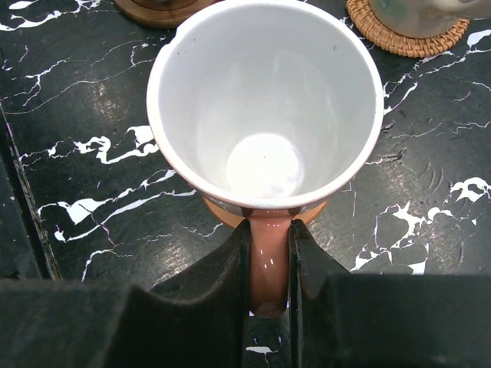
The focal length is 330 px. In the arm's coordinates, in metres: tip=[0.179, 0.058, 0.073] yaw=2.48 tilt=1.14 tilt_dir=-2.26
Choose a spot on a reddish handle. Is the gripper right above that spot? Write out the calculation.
Reddish handle: at (269, 261)
Where the gripper would land: (270, 226)
Gap right in the image ≈ -0.001 m
Gap up in the image ≈ -0.016 m
Image right, in the arm's axes = (cos(yaw), sin(yaw)) = (cos(2.48), sin(2.48)) = (-0.789, 0.614)
Image up, in the arm's axes = (-sin(yaw), cos(yaw)) = (-0.614, -0.789)
Move = gap right * image right + gap up * image up = -0.001 * (-0.789, 0.614) + (-0.016) * (-0.614, -0.789) = (0.011, 0.012) m
Goal = tip + move = (0.179, 0.058) + (0.011, 0.012) = (0.190, 0.070) m
Distance to move = sqrt(0.011^2 + 0.012^2) = 0.016 m
Lined up (within 0.02 m)? 0.016 < 0.02, so yes
